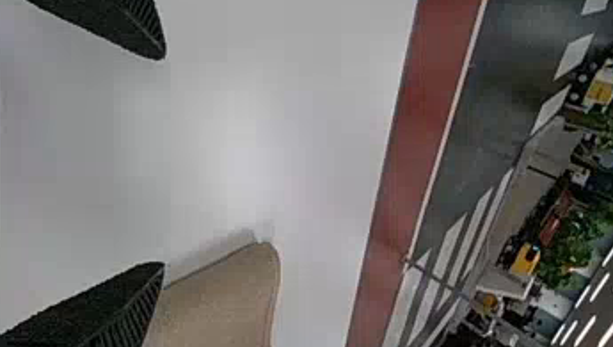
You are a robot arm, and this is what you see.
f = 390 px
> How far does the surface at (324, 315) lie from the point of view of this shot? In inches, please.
around 24.0 in
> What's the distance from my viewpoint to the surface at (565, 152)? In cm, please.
around 774.7 cm
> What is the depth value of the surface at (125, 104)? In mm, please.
around 233 mm
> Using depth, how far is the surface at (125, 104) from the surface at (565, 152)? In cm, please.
around 932.5 cm
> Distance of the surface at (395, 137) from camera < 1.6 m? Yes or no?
no
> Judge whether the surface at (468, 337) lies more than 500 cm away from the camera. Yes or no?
yes
